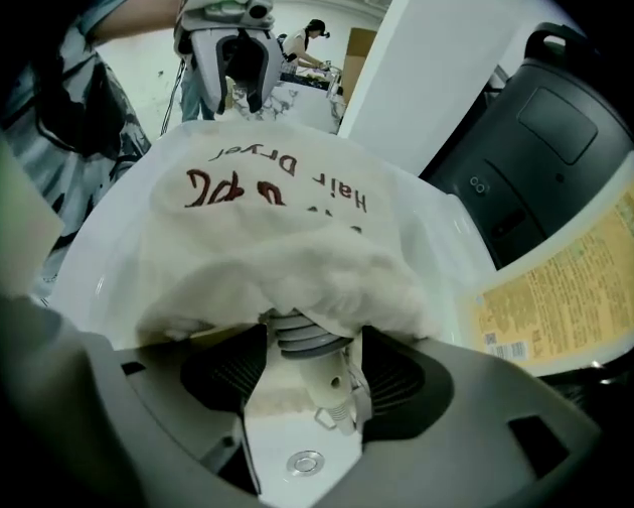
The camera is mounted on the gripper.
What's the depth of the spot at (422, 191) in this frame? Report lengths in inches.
7.7
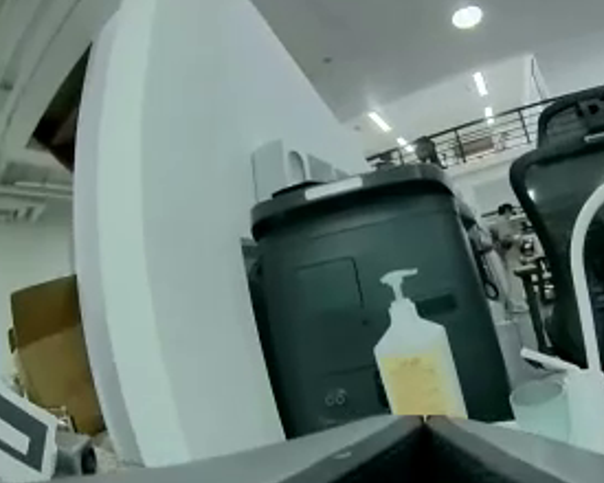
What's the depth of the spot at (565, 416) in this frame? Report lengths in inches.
11.6
